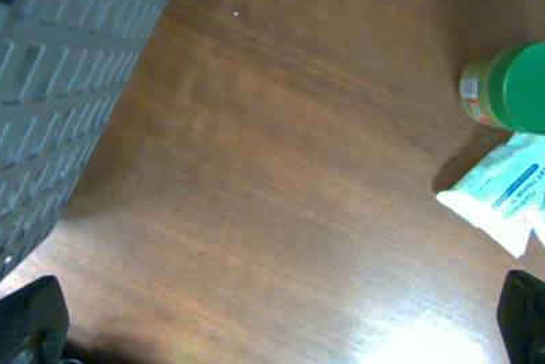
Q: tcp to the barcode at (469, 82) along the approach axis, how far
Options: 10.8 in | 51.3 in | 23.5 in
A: 10.8 in
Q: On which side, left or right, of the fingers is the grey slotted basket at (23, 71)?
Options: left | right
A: left
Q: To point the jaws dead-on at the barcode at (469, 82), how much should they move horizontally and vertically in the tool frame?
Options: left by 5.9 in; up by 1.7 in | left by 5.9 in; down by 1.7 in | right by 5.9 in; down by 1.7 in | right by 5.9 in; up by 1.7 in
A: right by 5.9 in; down by 1.7 in
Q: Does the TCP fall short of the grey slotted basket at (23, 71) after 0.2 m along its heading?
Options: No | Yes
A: No
